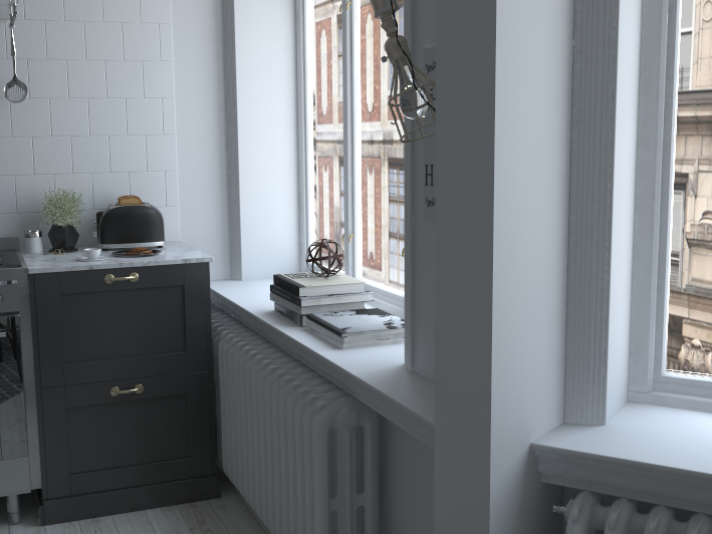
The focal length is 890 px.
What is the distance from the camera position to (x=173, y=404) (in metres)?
3.63

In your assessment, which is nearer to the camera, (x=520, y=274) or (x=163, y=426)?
(x=520, y=274)

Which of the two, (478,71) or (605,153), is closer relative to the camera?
(478,71)

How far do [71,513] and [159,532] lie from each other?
1.27 feet

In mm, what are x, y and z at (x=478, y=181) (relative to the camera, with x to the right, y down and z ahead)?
(240, -169, 1767)

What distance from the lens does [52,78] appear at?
3.85m

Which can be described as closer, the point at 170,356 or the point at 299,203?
the point at 170,356

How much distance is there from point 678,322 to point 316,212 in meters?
2.22

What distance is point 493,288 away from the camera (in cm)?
178

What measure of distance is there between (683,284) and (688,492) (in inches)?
22.1

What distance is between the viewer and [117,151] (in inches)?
158

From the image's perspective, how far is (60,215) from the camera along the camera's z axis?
376 centimetres

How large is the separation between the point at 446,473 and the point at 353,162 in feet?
6.64

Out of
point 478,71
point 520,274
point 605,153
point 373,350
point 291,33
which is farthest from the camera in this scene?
point 291,33

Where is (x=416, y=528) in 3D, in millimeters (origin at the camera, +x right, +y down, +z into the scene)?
(177, 771, 2640)

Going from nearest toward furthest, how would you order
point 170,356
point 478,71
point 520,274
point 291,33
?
point 478,71
point 520,274
point 170,356
point 291,33

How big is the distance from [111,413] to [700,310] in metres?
2.30

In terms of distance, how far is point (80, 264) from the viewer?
3421 millimetres

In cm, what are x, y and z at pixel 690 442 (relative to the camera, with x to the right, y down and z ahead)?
(73, 38, 199)

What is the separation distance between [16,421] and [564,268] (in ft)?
7.57

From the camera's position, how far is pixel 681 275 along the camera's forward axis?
2228 millimetres

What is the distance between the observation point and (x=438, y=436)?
1.90 metres

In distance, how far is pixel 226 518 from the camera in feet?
11.6
